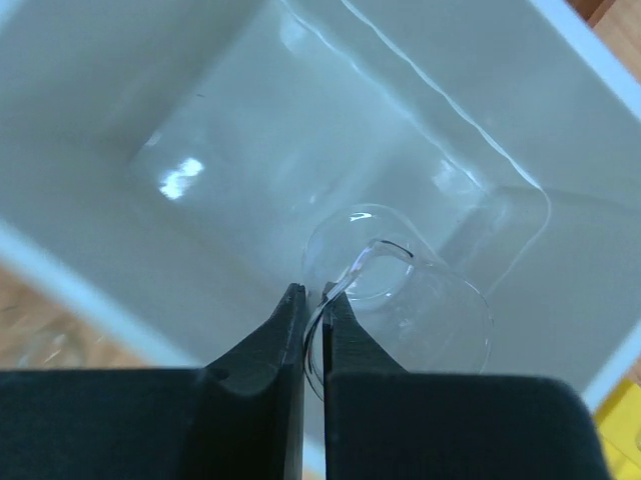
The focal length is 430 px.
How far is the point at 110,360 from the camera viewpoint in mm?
306

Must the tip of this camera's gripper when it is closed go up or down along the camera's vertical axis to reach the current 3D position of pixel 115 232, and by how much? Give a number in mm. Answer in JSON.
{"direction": "up", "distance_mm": 22}

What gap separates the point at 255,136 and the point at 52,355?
20.5cm

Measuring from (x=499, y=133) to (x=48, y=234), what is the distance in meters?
0.237

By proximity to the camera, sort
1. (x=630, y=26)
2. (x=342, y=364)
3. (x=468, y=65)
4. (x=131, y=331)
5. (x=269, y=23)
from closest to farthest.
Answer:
1. (x=342, y=364)
2. (x=131, y=331)
3. (x=468, y=65)
4. (x=269, y=23)
5. (x=630, y=26)

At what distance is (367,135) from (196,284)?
0.157 metres

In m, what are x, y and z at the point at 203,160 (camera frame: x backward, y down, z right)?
(-0.295, -0.054, -0.079)

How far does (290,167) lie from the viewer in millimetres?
302

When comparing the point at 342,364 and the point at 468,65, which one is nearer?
the point at 342,364

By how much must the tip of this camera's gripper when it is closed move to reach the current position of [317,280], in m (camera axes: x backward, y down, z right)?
(-0.161, 0.010, -0.001)

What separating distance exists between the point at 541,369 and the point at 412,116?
7.19 inches

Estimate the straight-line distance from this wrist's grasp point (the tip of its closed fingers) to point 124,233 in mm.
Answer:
120

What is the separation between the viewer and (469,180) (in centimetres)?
31.5

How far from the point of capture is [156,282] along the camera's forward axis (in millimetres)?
200

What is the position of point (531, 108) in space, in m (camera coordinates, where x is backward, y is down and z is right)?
(-0.212, -0.066, 0.106)

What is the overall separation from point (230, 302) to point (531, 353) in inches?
6.67

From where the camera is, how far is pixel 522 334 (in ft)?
0.804

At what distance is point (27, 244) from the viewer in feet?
0.504

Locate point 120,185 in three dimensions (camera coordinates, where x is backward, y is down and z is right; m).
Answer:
(-0.263, -0.033, -0.120)

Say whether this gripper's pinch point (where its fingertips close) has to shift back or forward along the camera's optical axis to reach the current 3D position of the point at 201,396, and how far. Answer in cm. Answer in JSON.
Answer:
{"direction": "back", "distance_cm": 11.4}

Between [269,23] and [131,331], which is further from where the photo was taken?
[269,23]

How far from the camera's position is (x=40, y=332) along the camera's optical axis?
298 mm

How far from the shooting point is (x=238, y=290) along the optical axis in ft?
0.900

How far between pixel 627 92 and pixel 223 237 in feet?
0.791

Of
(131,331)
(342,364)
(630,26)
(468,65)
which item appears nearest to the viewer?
(342,364)

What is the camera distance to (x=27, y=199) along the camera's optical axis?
0.565ft

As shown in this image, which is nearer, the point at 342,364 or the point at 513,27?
the point at 342,364
